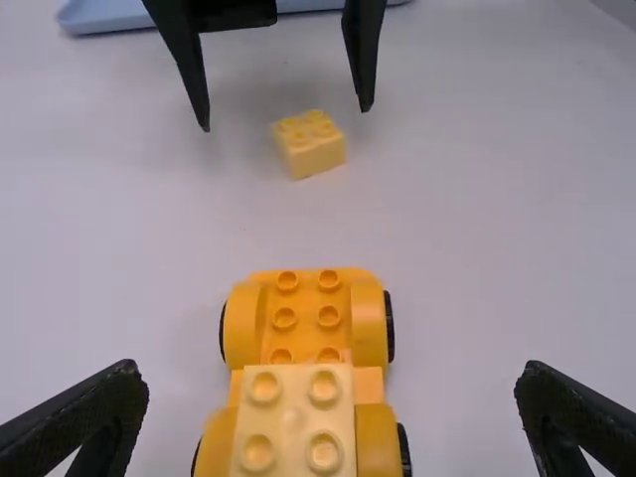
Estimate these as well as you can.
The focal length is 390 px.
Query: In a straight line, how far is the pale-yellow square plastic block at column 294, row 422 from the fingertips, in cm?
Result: 1.6
